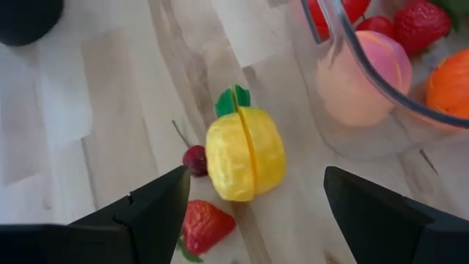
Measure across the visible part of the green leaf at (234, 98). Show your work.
Physical size ≈ 2.5 cm
Edge pixels: (215, 107), (249, 92)
Apparent size = √((249 − 215)² + (107 − 92)²) = 37 px
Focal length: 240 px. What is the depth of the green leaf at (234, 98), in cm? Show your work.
Depth = focal length × physical size / apparent size = 240 × 2.5 / 37 = 16.2 cm
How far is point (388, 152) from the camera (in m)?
0.16
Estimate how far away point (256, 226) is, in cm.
15.7
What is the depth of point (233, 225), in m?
0.15
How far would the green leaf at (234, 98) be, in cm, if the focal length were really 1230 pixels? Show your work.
Depth = focal length × physical size / apparent size = 1230 × 2.5 / 37 = 83.1 cm
